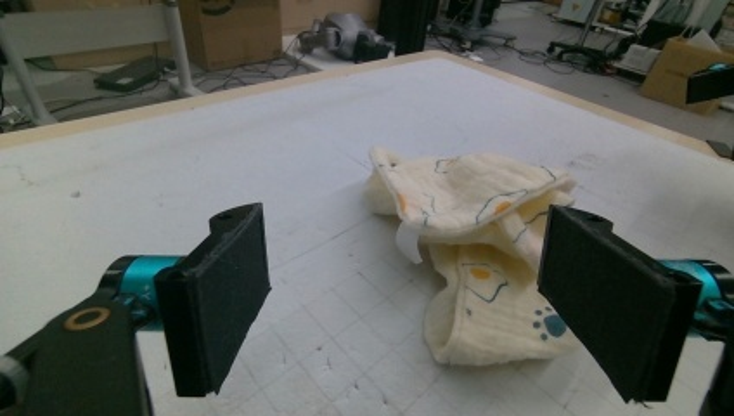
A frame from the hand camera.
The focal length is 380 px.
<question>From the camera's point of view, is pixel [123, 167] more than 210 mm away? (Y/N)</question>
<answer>Y</answer>
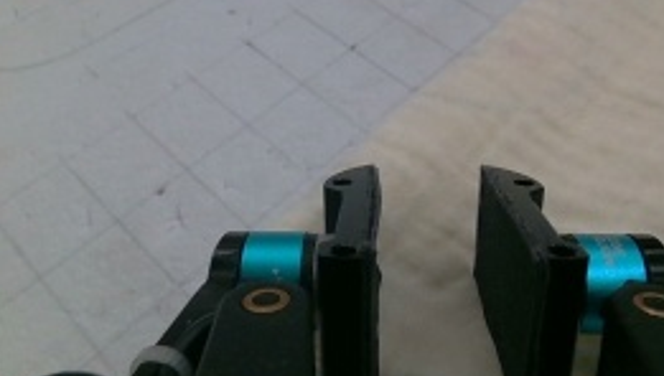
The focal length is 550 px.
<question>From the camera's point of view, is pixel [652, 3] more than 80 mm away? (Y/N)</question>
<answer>Y</answer>
